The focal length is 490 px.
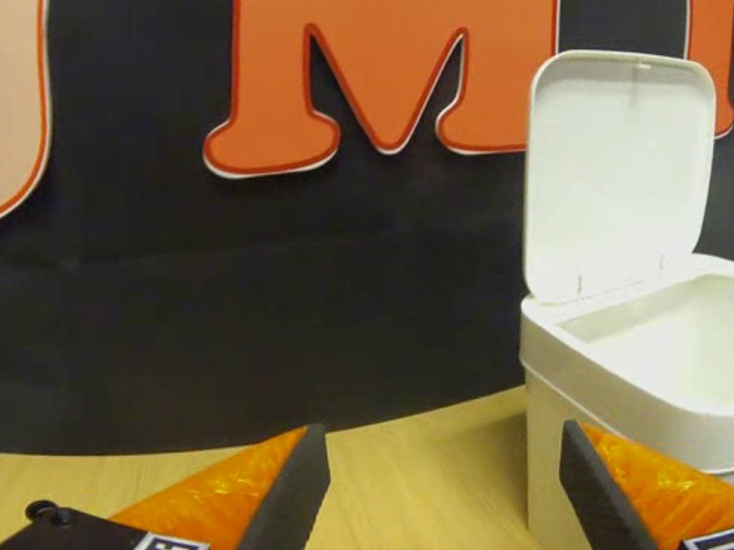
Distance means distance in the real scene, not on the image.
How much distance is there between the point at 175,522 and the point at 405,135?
381 millimetres

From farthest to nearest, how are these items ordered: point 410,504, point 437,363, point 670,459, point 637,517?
point 437,363 → point 410,504 → point 670,459 → point 637,517

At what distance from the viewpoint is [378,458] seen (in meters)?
0.517

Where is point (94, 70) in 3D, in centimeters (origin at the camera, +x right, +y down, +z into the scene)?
(-23.8, -18.1, 32.1)

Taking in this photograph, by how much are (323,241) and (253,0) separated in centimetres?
24.7

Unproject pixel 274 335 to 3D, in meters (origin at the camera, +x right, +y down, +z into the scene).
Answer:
(-0.091, 0.068, 0.459)

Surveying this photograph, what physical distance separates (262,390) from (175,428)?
0.122 meters

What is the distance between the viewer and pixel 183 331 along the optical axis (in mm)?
436

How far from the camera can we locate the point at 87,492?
1.486 ft

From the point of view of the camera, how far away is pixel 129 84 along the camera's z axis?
0.334 meters

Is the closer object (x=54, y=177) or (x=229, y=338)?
(x=54, y=177)

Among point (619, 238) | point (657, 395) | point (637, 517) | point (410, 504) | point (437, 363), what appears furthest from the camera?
point (437, 363)

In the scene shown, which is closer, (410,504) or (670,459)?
(670,459)

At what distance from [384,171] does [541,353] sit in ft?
0.765

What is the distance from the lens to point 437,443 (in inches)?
21.00

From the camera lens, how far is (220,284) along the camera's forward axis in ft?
1.395

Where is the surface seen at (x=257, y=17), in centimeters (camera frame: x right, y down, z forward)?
(-9.8, -23.2, 33.1)

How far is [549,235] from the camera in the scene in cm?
30.5

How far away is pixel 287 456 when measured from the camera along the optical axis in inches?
5.10

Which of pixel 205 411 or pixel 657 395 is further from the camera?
pixel 205 411

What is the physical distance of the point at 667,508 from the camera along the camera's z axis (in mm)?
84

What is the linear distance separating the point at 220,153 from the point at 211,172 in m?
0.020

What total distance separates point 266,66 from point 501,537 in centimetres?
51.6
